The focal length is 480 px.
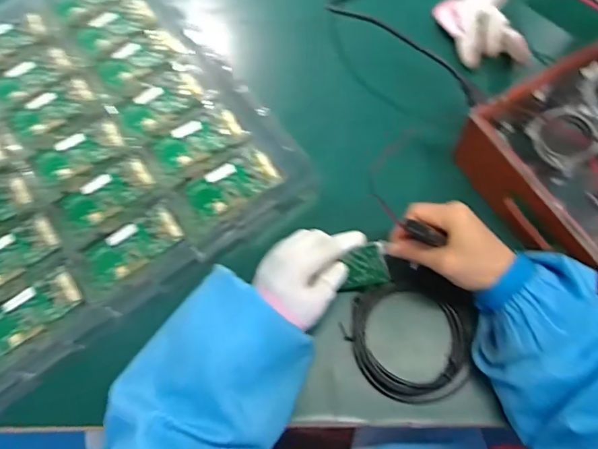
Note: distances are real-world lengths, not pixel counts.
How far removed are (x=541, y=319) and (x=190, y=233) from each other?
0.336 meters

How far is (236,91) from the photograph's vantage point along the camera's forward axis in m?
0.557

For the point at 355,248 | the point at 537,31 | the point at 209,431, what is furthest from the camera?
the point at 537,31

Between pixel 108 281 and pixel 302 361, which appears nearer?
pixel 302 361

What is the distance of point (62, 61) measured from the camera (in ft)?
1.930

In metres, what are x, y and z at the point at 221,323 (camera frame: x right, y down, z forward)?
(-0.065, 0.084, 0.405)

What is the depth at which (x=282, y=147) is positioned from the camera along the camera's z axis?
519mm

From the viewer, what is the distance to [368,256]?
449 mm

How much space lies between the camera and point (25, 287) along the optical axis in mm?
501

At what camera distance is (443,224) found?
0.415 meters

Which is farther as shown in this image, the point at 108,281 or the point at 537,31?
the point at 537,31

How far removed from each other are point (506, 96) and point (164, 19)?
0.422 m

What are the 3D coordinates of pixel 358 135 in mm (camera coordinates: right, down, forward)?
(80, -118, 639)

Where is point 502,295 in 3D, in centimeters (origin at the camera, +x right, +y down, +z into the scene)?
(17.1, 6.0, 40.2)

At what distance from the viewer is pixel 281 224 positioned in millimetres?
515

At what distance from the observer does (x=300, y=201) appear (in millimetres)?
518

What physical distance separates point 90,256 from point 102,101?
0.195 meters

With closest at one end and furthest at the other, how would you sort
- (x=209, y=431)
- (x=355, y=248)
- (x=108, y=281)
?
(x=209, y=431) < (x=355, y=248) < (x=108, y=281)

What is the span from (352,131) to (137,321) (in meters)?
0.362

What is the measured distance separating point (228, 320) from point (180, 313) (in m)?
0.072

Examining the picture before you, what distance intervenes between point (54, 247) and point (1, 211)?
0.079 metres

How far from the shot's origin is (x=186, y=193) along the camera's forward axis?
518 mm

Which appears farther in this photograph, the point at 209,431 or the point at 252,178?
the point at 252,178
